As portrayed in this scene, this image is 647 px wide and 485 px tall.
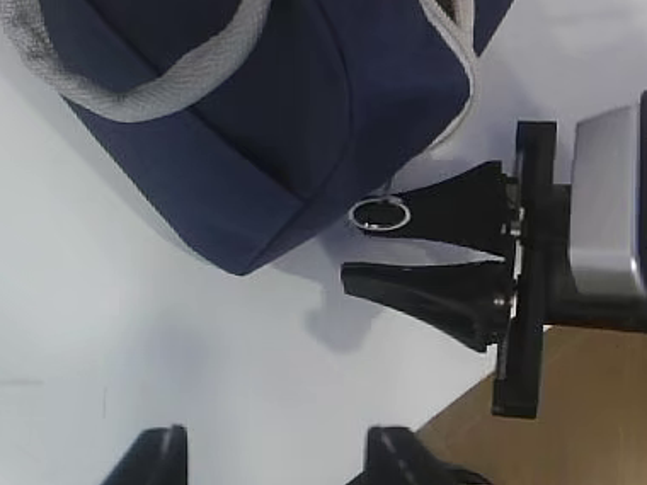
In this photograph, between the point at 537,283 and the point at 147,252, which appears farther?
the point at 147,252

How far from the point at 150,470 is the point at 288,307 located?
13.70 inches

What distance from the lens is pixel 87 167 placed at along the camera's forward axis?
1.419 ft

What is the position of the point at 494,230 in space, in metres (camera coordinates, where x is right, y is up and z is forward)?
(0.067, 0.005, 0.337)

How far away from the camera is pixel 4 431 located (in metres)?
0.40

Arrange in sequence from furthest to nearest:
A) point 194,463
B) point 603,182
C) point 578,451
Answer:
point 578,451, point 194,463, point 603,182

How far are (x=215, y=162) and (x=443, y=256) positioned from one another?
0.642 feet

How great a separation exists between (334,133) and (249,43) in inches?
1.50

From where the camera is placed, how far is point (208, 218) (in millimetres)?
367

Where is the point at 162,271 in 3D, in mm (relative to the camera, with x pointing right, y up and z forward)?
(-84, -15, 432)

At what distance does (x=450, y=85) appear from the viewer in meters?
0.26

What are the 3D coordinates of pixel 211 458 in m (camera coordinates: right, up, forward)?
(-0.057, -0.110, 0.419)

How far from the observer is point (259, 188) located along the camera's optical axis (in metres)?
0.31

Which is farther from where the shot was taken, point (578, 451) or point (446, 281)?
point (578, 451)

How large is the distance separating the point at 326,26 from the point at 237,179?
0.10m

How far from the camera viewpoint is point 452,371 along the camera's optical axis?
1.523 feet

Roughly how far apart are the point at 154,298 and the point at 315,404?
102mm

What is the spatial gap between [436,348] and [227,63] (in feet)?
0.86

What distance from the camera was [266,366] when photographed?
436mm

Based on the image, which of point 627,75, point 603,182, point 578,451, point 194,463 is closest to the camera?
point 603,182

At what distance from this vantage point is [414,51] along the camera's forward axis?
248 millimetres

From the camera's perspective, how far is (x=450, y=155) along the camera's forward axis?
1.610ft

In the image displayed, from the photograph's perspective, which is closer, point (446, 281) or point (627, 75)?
point (446, 281)
